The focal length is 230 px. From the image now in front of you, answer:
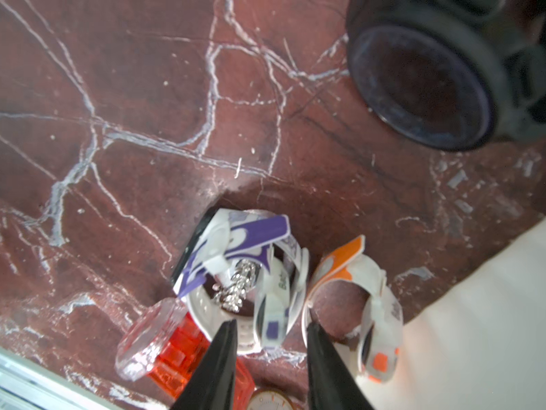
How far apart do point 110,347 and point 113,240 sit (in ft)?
0.285

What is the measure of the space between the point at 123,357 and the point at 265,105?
0.125 m

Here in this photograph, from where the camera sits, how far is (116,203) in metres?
0.118

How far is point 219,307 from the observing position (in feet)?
0.392

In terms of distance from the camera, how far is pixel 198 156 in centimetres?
10.3

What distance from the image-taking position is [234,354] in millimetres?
89

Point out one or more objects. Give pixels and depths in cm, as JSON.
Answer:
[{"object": "storage box", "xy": [497, 302], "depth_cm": 8.5}]

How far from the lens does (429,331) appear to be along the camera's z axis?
0.099 m

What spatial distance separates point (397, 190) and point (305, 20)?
7.0cm

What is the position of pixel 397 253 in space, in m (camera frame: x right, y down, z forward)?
(0.057, 0.021, 0.107)

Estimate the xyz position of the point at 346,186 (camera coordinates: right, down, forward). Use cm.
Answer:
(3.2, -0.7, 9.9)

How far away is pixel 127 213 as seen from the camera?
0.119 meters

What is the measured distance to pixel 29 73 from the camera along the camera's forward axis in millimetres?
100

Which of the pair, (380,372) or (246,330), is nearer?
(380,372)

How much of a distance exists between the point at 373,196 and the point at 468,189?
3.6 centimetres

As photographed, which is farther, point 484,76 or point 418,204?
point 418,204

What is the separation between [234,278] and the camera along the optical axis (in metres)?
0.112
